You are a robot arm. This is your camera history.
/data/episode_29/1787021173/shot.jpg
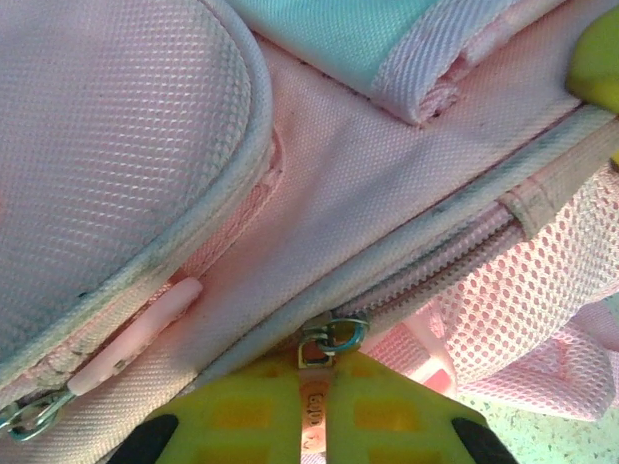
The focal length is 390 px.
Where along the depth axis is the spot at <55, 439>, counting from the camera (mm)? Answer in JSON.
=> {"result_mm": 93}
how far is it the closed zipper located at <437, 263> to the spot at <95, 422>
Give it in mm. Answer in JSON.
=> {"result_mm": 89}
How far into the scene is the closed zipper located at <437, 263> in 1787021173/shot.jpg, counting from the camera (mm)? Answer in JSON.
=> {"result_mm": 83}
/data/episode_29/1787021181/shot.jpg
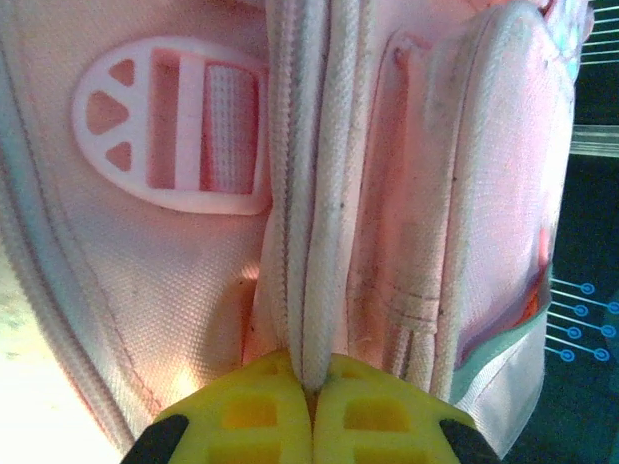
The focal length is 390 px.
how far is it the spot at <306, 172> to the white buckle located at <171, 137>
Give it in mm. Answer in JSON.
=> {"result_mm": 30}
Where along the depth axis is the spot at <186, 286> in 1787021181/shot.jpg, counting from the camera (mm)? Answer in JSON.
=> {"result_mm": 88}
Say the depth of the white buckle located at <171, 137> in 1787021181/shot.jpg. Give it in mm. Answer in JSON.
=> {"result_mm": 81}
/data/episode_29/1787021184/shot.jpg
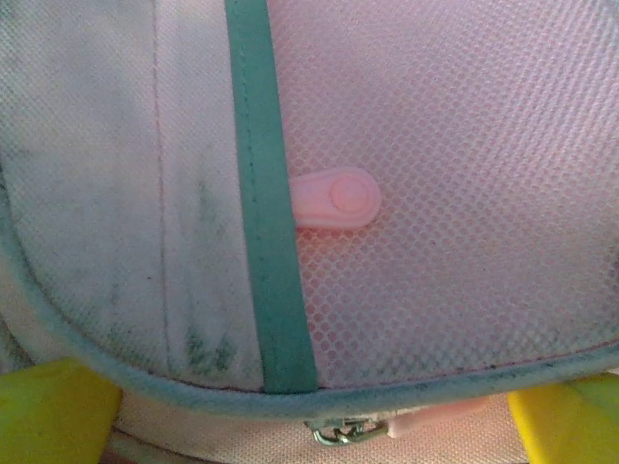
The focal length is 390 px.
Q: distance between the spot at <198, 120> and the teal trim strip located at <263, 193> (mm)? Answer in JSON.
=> {"result_mm": 26}
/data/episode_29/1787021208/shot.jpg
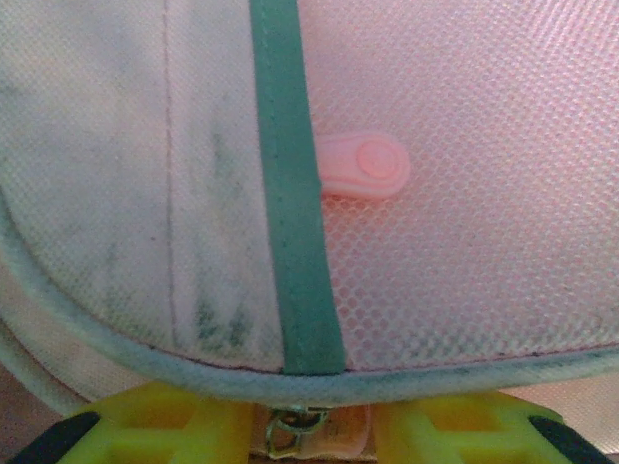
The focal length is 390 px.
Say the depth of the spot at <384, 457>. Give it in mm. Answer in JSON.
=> {"result_mm": 67}
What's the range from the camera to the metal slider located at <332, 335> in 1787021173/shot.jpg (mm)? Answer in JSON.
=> {"result_mm": 86}
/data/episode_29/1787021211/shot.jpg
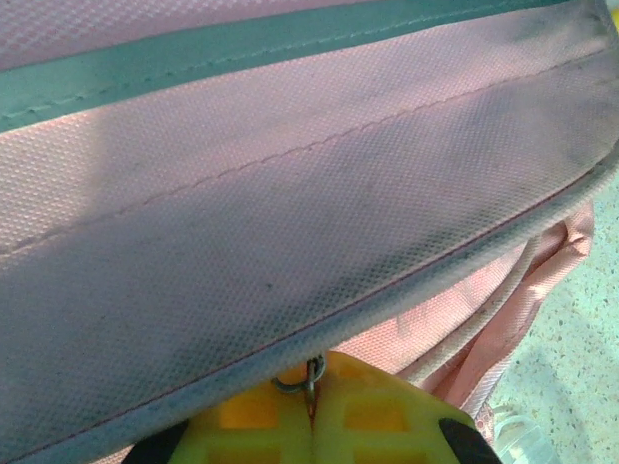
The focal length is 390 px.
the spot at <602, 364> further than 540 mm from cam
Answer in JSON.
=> {"result": false}
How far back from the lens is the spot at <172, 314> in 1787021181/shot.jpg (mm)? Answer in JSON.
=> {"result_mm": 89}
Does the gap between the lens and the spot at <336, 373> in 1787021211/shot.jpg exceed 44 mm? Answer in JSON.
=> {"result": true}
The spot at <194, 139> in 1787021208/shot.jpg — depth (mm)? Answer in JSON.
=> {"result_mm": 86}
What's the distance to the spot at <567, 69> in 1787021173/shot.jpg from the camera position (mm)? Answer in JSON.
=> {"result_mm": 81}
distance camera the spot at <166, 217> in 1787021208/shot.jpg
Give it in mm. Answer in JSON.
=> {"result_mm": 82}
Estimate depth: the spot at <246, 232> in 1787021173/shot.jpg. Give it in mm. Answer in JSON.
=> {"result_mm": 90}
